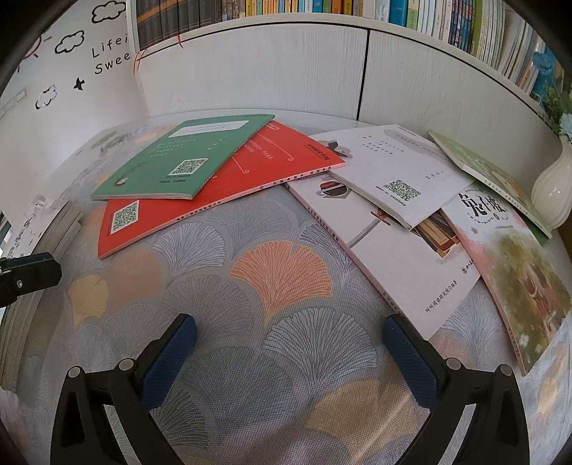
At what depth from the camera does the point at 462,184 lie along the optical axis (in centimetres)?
19.9

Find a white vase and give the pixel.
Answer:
[554,190]

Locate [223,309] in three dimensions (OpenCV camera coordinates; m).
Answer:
(-0.038, 0.036, 0.126)

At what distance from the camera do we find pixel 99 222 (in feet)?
0.572

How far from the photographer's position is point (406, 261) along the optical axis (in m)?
0.137

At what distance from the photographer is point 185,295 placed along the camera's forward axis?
131 millimetres

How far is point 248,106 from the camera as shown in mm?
336

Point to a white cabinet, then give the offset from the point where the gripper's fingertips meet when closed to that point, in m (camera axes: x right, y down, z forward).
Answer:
(268, 72), offset (-0.031, -0.325, 0.140)

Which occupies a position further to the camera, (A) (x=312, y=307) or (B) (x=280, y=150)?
(B) (x=280, y=150)

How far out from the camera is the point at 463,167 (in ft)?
0.622

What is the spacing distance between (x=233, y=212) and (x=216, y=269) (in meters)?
0.053

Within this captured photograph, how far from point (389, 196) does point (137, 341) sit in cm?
22.0

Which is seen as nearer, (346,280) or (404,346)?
(404,346)

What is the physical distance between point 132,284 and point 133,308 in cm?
2.1

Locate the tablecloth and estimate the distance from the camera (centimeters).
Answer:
(279, 272), 14.2 centimeters

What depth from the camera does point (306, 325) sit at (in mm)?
120

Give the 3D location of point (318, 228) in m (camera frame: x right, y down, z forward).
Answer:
(0.024, -0.017, 0.164)

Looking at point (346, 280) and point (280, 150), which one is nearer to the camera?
point (346, 280)

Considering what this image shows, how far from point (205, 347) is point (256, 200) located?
0.121 meters

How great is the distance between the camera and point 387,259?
0.138 m
